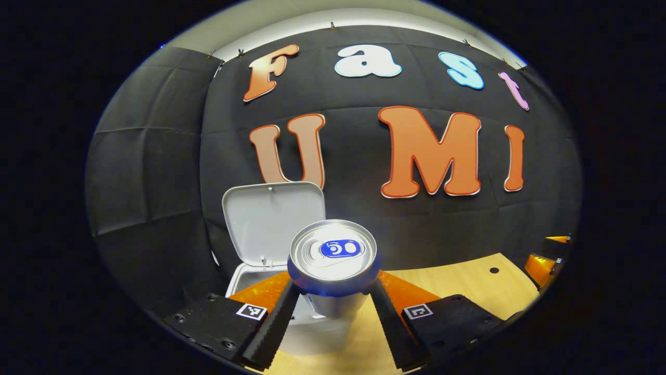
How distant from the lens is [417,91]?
0.435m

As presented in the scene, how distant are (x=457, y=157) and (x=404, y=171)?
0.207m

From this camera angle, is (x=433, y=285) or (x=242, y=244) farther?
(x=433, y=285)

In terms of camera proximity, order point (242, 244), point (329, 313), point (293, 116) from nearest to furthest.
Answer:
point (329, 313) < point (242, 244) < point (293, 116)

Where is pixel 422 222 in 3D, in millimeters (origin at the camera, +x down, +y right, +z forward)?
(133, 326, 537)

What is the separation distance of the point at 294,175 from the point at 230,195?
331mm

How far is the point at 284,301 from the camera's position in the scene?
0.082 meters

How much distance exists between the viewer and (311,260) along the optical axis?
92 mm

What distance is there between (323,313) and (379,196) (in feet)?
1.549

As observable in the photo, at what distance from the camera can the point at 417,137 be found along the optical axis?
1.504ft

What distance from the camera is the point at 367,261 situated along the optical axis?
9.0cm

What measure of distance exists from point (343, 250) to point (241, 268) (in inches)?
13.79

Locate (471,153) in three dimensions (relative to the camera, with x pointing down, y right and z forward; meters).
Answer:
(-0.145, 0.483, 0.420)

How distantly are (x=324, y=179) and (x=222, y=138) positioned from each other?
0.547 m

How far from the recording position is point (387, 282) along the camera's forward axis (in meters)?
0.107

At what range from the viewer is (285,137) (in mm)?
577

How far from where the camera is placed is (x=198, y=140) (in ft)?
1.968

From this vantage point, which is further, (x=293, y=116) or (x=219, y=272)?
(x=219, y=272)

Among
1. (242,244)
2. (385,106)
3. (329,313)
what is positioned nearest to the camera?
(329,313)

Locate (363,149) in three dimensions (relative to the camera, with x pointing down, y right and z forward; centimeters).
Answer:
(-14.9, 9.9, 51.8)

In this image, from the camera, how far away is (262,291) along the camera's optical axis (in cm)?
9.0

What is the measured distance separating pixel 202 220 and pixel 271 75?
34.12 inches

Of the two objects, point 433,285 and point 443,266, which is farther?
point 443,266
